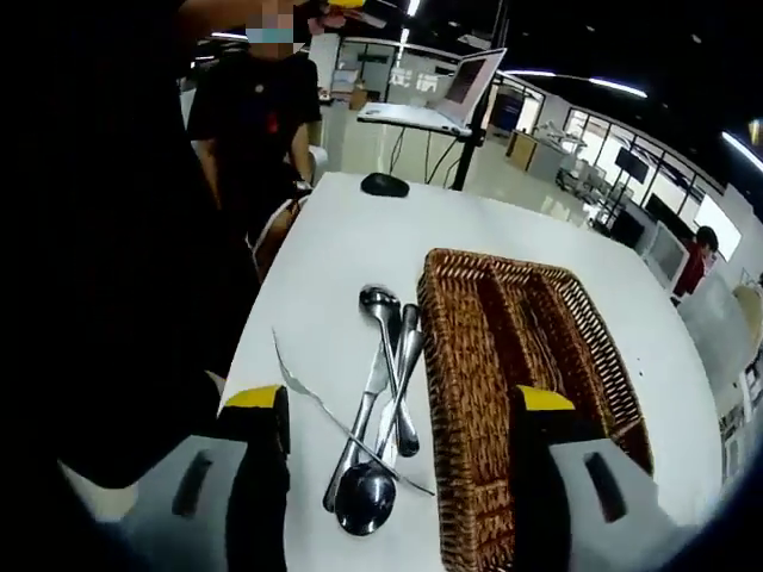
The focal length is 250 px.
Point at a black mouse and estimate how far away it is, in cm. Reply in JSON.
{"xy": [379, 184], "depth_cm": 48.5}
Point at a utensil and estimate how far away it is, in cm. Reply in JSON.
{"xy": [292, 381], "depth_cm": 19.4}
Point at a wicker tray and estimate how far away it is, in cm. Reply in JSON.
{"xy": [504, 322], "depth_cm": 25.7}
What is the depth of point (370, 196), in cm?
48.5
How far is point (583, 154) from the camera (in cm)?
384.7
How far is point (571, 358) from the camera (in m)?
0.234
